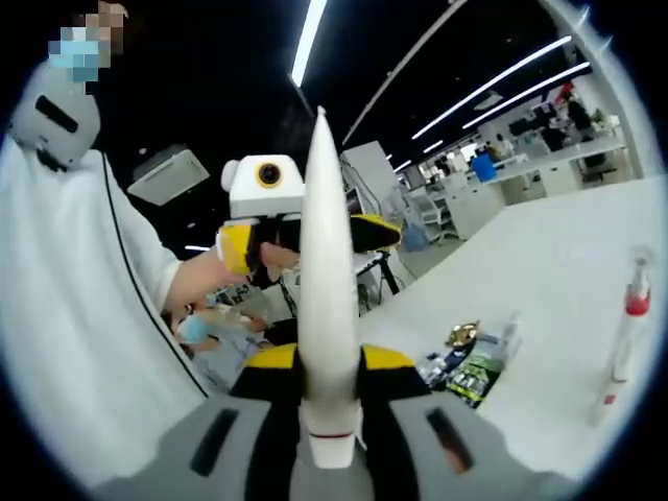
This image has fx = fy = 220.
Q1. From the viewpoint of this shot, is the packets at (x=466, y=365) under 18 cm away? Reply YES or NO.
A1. NO

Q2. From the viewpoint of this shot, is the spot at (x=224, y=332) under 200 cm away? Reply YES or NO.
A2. YES

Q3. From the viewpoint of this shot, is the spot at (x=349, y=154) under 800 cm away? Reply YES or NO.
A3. YES

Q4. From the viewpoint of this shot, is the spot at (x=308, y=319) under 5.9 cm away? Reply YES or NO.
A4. NO

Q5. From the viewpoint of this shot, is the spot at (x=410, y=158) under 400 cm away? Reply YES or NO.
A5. NO

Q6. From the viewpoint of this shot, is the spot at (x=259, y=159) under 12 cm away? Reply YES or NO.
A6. NO

